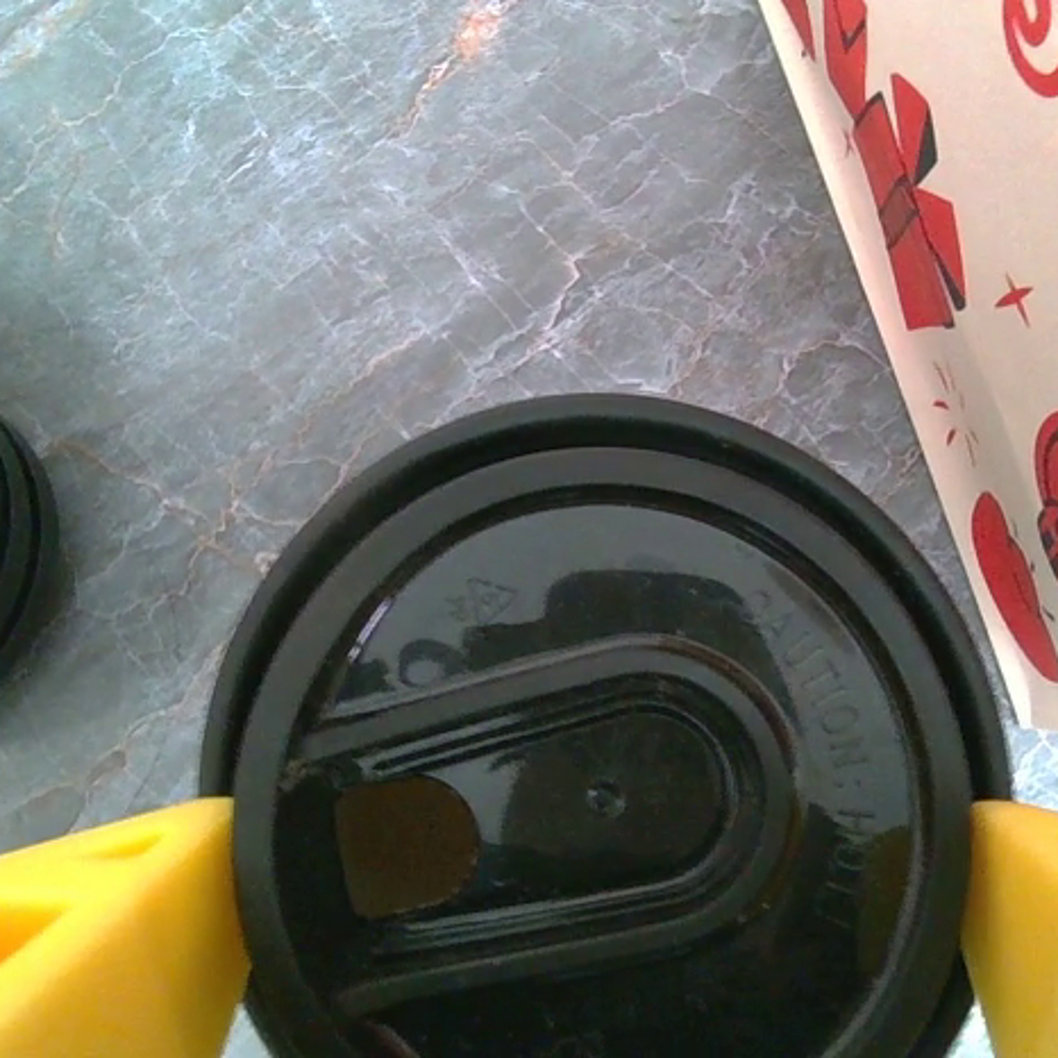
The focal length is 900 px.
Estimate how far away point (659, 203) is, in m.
0.228
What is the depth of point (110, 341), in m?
0.227
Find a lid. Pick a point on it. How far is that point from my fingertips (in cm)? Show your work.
Where the fingertips would meet: at (606, 845), depth ~ 9.4 cm
Lid: at (602, 741), depth ~ 8.7 cm
Ahead = object depth - fingertip depth = 8.7 - 9.4 = -0.7 cm
Right of the fingertips ~ 0.0 cm
Down from the fingertips ~ -1.3 cm
Straight-line distance = sqrt(ahead**2 + right**2 + down**2) = sqrt((-0.7)**2 + 0.0**2 + (-1.3)**2) = 1.5 cm
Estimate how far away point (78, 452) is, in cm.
22.2
